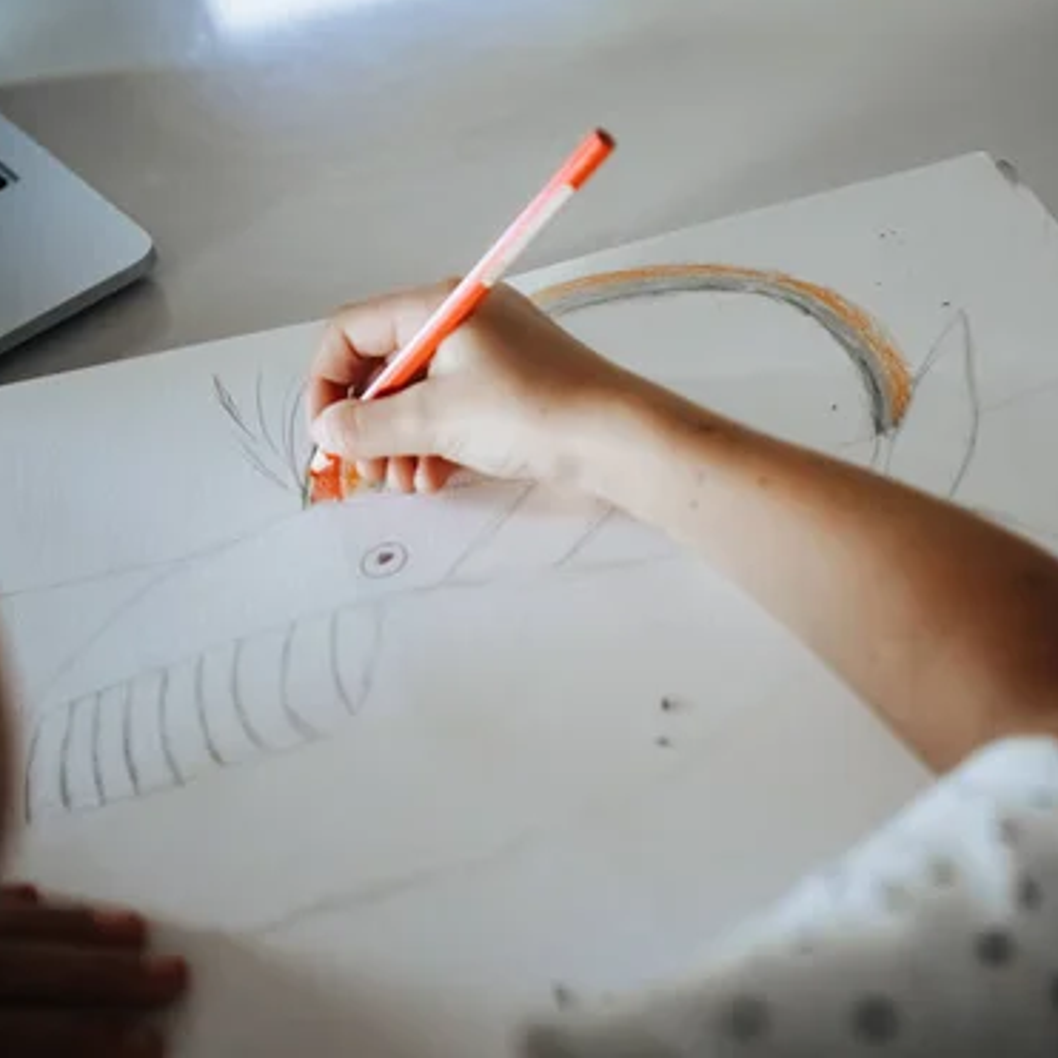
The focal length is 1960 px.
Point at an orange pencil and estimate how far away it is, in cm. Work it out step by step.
Pixel: (469, 298)
Opposite edges: (309, 497), (603, 132)
Size in the image = √((603 − 309)² + (497 − 132)²) = 469 px
Actual size ≈ 14.5 cm
Depth = focal length × actual size / size in the image = 1960 × 14.5 / 469 = 60.6 cm
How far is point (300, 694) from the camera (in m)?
0.581
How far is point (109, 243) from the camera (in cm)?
71.2
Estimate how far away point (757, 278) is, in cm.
67.2
